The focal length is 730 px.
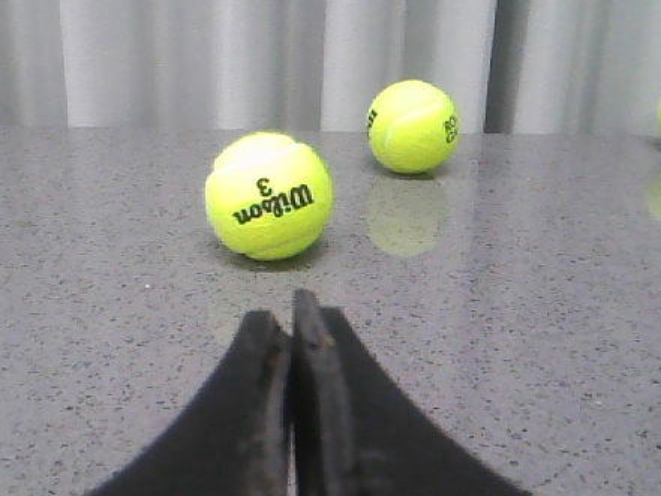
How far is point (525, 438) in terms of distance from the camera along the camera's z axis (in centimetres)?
26.9

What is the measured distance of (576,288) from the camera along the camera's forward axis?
1.254 feet

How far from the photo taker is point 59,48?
633mm

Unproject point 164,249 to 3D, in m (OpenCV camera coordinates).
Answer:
(-0.093, 0.001, 0.406)

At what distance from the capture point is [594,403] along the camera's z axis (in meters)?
0.29

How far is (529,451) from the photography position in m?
0.26

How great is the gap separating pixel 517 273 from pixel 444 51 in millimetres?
319

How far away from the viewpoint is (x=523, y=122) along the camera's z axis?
0.68 metres

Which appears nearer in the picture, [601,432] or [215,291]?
[601,432]

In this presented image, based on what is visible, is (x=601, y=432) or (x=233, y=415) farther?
(x=601, y=432)

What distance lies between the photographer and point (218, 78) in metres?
0.65

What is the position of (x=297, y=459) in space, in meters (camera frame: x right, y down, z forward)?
(-0.005, 0.032, 0.116)

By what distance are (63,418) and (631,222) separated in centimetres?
35.6

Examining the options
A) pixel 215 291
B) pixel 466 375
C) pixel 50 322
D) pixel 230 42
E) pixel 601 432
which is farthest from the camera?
pixel 230 42

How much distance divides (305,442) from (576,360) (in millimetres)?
238

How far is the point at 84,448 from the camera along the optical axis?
253mm

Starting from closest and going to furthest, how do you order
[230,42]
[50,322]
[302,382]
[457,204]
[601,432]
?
1. [302,382]
2. [601,432]
3. [50,322]
4. [457,204]
5. [230,42]

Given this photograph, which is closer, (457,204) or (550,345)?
(550,345)

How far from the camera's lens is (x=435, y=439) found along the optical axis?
8.2cm

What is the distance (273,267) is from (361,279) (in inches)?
1.87

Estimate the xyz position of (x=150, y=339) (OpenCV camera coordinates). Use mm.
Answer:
(-78, 40, 320)

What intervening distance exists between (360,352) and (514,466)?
17.2cm

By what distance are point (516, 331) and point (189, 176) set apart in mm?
283
